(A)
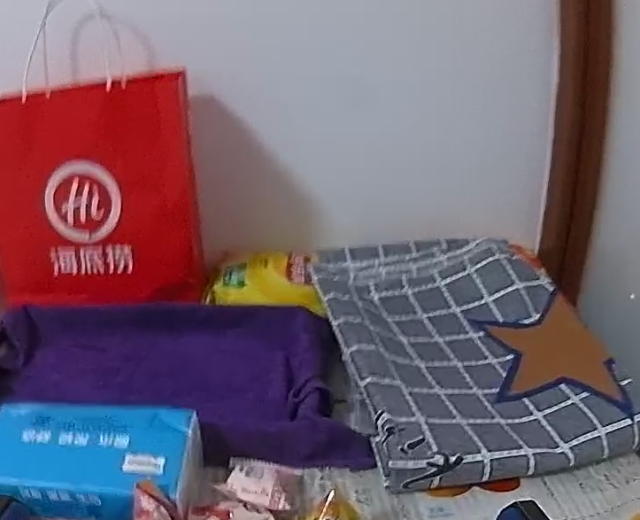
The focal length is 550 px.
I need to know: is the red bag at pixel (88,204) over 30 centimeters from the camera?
Yes
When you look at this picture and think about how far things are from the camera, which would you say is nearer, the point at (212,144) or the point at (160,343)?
The point at (160,343)
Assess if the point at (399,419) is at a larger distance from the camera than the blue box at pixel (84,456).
Yes
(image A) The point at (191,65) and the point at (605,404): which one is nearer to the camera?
The point at (605,404)
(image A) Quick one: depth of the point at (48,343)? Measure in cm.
53.5 centimeters
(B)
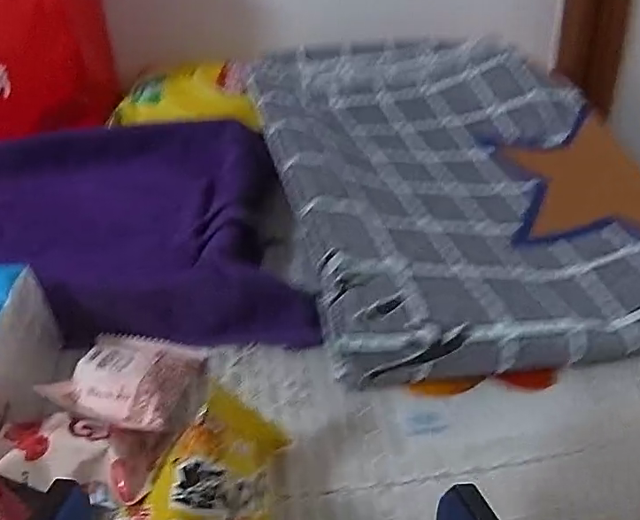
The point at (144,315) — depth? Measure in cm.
24.0 centimeters
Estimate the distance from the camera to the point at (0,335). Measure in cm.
18.4 centimeters
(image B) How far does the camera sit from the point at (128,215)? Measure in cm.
34.6 centimeters
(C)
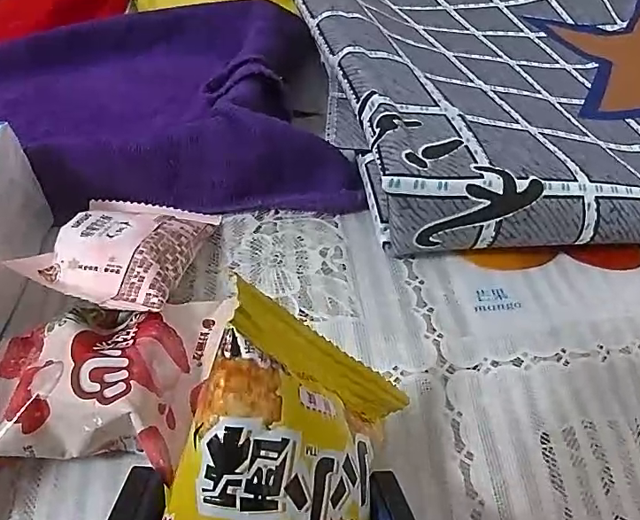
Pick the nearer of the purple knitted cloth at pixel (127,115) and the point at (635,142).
The point at (635,142)
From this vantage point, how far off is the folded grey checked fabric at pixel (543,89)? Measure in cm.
25.3 centimeters
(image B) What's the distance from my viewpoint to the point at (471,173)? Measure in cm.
35.4 centimeters
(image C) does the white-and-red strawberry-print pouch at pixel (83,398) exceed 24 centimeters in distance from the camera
No
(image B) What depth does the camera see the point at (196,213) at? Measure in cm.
33.7 centimeters
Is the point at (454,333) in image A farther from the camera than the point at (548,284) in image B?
Yes
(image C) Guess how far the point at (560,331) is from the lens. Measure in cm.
16.2 centimeters
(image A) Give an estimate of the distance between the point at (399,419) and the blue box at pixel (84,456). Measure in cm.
22.1 centimeters
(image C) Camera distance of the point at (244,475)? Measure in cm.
8.2 centimeters
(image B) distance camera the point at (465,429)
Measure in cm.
21.4 centimeters
